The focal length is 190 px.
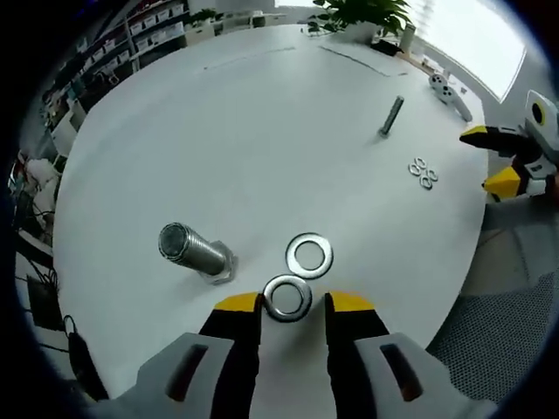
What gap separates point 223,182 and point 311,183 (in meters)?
0.083

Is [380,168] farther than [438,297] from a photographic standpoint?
Yes

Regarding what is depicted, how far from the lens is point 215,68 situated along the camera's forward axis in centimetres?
29.4

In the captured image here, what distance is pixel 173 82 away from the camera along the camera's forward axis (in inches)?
10.95

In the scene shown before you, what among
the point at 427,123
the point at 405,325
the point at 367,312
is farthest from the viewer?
the point at 427,123

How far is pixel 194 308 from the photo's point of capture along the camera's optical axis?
0.384 ft

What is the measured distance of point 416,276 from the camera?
0.132 metres

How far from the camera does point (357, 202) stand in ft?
0.526

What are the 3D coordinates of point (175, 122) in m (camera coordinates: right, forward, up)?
(-0.168, 0.207, 0.130)

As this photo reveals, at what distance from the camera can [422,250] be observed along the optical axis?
142 mm

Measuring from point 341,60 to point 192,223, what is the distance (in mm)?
481

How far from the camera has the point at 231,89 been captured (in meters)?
0.242

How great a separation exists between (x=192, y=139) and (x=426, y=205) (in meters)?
0.282

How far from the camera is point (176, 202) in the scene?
154mm

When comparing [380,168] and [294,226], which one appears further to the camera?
[380,168]

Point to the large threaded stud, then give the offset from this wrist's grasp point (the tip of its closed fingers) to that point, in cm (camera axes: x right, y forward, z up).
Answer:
(194, 253), offset (-4.5, -4.3, 3.0)

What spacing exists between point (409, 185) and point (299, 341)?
186 millimetres

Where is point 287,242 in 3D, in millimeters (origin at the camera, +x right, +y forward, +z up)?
(-2, 144, -23)
